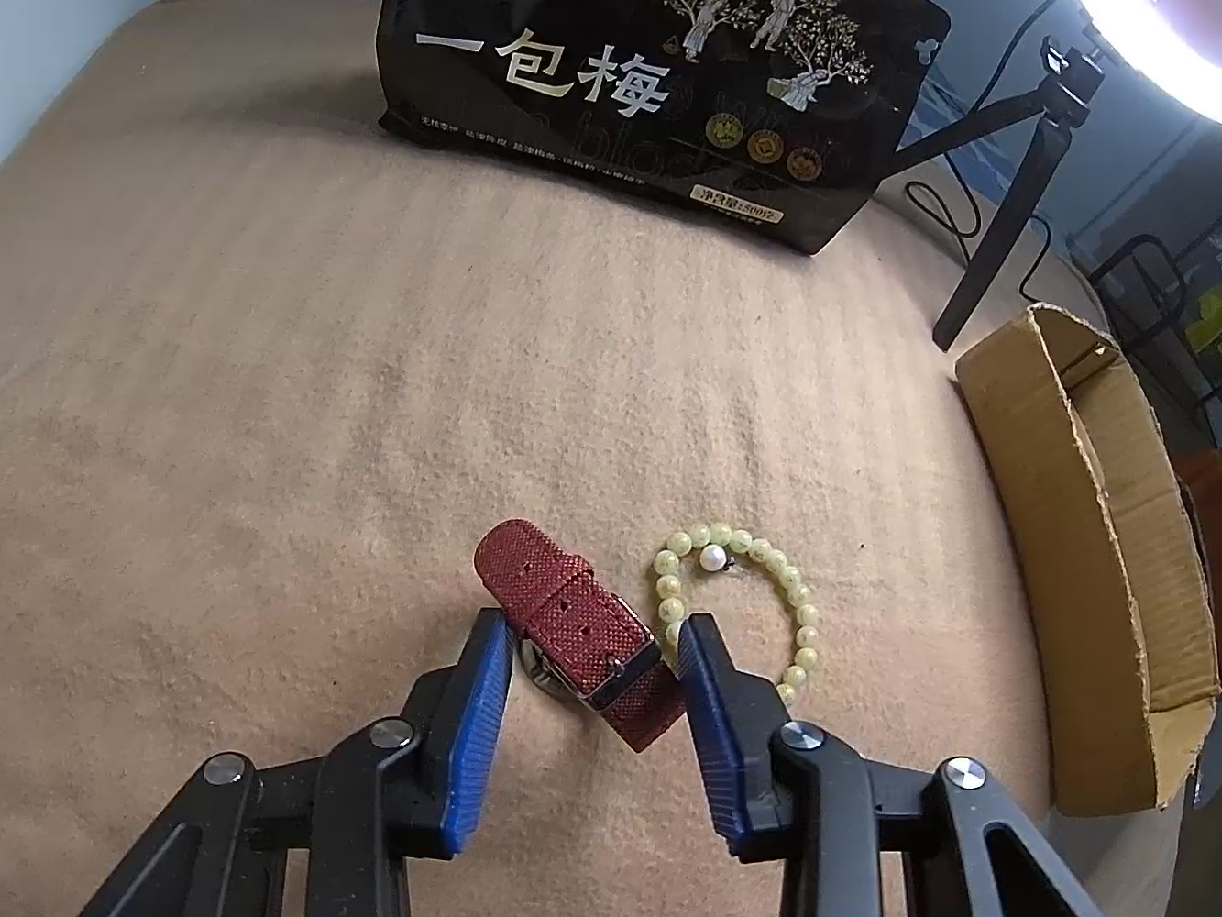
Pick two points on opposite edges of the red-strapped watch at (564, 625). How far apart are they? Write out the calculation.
Physical span ≈ 6.2 cm
Opposite edges: (483, 538), (663, 731)
Span in pixels = √((663 - 483)² + (731 - 538)²) = 264 px
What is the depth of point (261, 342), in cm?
16.8
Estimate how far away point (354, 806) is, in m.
0.06
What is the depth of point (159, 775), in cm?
11.1
